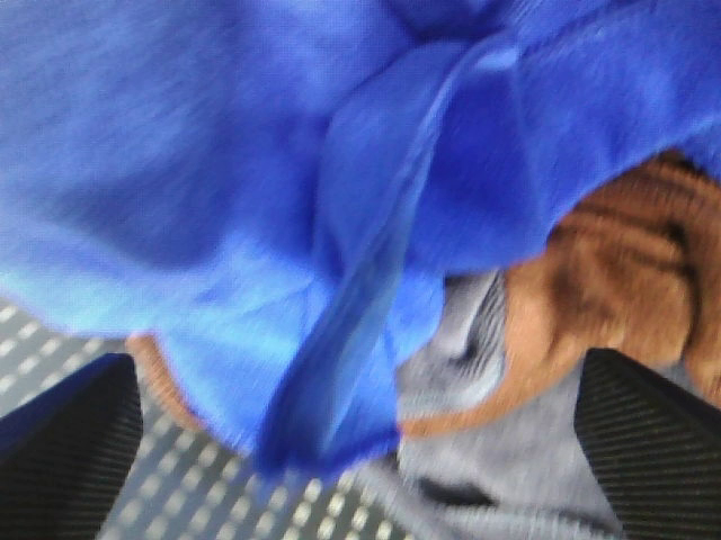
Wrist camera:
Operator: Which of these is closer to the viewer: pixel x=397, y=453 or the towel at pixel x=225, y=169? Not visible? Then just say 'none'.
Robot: The towel at pixel x=225, y=169
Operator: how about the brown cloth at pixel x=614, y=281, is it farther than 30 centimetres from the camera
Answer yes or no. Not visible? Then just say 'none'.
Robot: No
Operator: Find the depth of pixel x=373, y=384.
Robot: 15.7 centimetres
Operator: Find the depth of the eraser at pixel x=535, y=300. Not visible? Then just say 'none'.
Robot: none
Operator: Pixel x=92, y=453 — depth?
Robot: 10.0 centimetres
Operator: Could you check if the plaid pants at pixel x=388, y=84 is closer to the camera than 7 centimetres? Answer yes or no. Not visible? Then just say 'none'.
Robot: none
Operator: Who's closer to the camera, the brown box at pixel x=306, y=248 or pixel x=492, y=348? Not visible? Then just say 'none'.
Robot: none
